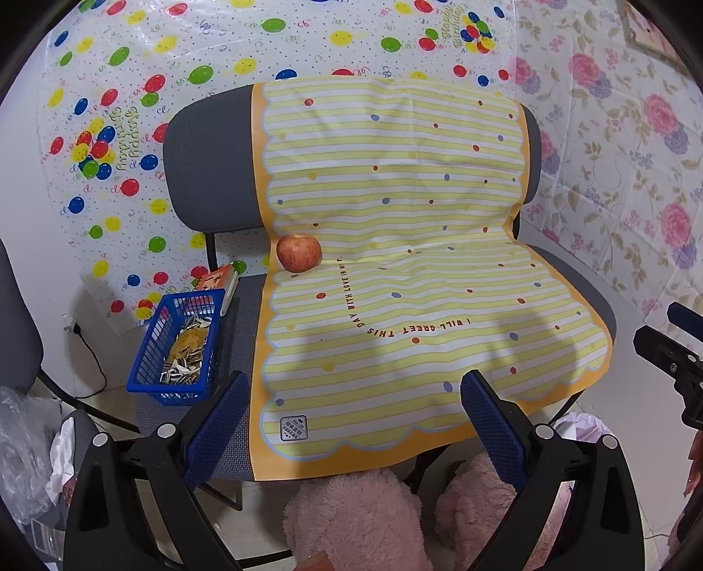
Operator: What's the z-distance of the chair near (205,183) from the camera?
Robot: About 39.9 centimetres.
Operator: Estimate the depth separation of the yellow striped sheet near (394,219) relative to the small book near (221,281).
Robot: By about 9.4 centimetres.
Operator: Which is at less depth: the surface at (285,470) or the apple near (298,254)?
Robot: The surface at (285,470) is nearer.
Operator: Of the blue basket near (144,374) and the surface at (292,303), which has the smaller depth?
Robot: The blue basket near (144,374) is closer.
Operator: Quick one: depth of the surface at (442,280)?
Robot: About 43.3 centimetres from the camera.
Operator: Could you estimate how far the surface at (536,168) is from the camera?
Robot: 47.6 centimetres from the camera.
